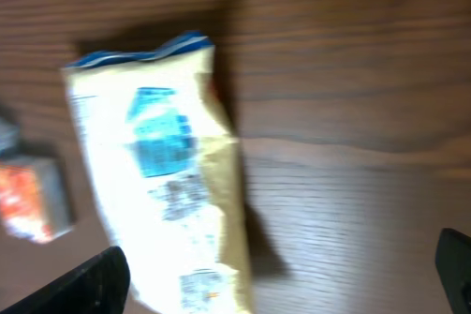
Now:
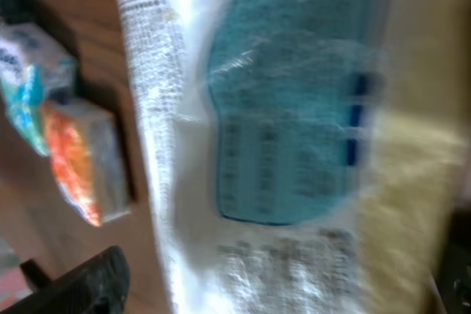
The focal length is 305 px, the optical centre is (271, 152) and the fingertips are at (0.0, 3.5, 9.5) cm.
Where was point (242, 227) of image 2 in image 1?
[154, 179]
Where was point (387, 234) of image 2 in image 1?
[213, 172]
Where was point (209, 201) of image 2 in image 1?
[138, 174]
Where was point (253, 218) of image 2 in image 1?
[158, 174]
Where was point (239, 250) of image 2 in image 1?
[155, 191]
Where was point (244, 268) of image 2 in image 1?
[159, 198]
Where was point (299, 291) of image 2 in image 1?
[183, 203]
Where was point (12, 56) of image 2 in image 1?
out of view
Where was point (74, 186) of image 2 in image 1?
[28, 215]
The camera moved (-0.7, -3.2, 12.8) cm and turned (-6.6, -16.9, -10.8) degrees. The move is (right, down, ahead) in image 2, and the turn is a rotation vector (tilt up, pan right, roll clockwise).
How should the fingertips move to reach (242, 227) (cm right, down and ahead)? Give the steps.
Same point in image 1: (154, 179)
Lens distortion: small
Without the rotation = (154, 179) rotated by (6.6, 16.9, 10.8) degrees = (249, 130)
Disparity in y = 130 - 227 = -97 px
Pixels from centre = 130 - 152 = -22 px
Depth = (focal length * move down - pixels from centre * move ahead) / disparity = (305 * (-3.2) - (-22) * 12.8) / (-97) = (-976 - (-281.6)) / (-97) = -694.4 / (-97) = 7.2 cm
Right of the camera = (x - centre x) * depth / focal length = (242 - 271) * 7.2 / 305 = -0.7 cm
Down from the camera = (y - centre y) * depth / focal length = (227 - 152) * 7.2 / 305 = 1.8 cm
From the fingertips = (right, down, depth) - fingertips = (-0.7, 1.8, 7.2) - (0.0, 3.5, 9.5) = (-0.7, -1.7, -2.3) cm
Between the fingers? no
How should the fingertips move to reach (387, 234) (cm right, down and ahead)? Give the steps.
Same point in image 1: (213, 172)
Lens distortion: small
Without the rotation = (213, 172) rotated by (6.6, 16.9, 10.8) degrees = (304, 134)
Disparity in y = 134 - 234 = -100 px
Pixels from centre = 134 - 152 = -18 px
Depth = (focal length * move down - pixels from centre * move ahead) / disparity = (305 * (-3.2) - (-18) * 12.8) / (-100) = (-976 - (-230.4)) / (-100) = -745.6 / (-100) = 7.5 cm
Right of the camera = (x - centre x) * depth / focal length = (387 - 271) * 7.5 / 305 = 2.9 cm
Down from the camera = (y - centre y) * depth / focal length = (234 - 152) * 7.5 / 305 = 2.0 cm
From the fingertips = (right, down, depth) - fingertips = (2.9, 2.0, 7.5) - (0.0, 3.5, 9.5) = (2.9, -1.5, -2.0) cm
Between the fingers? no
